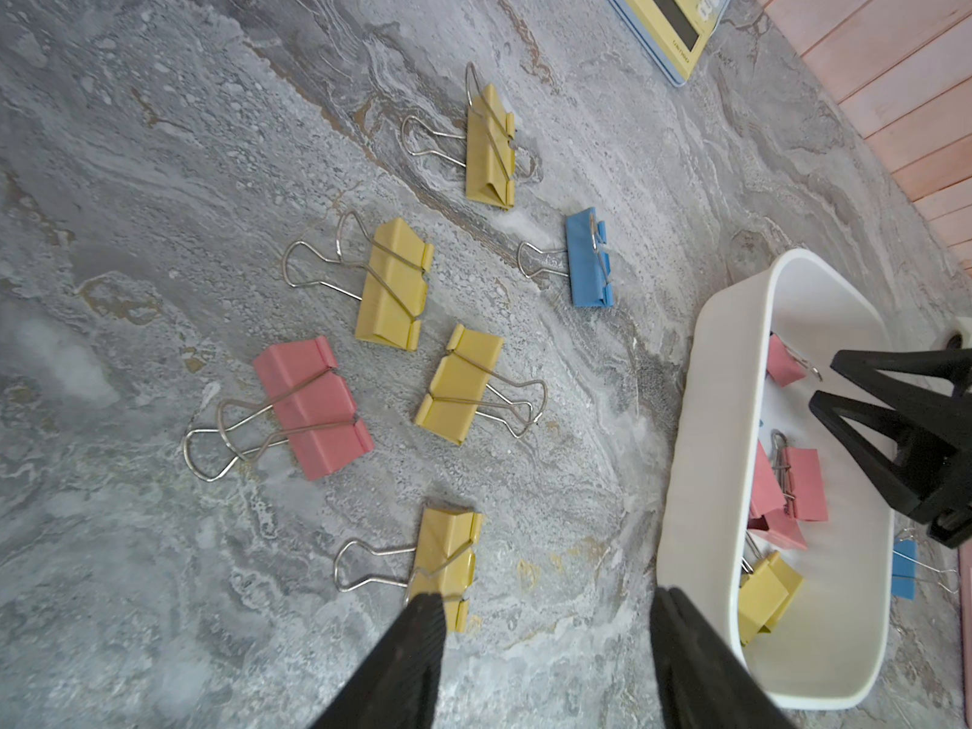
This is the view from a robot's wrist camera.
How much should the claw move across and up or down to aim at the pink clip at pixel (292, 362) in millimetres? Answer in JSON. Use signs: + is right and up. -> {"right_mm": -97, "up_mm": 21}
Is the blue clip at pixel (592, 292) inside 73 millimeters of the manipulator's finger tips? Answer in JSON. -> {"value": false}
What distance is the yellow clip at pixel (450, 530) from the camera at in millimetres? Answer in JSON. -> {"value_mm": 176}
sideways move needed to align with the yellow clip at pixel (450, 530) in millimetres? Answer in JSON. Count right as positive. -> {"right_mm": -42}
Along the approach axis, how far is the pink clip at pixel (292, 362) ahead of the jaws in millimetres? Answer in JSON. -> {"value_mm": 79}
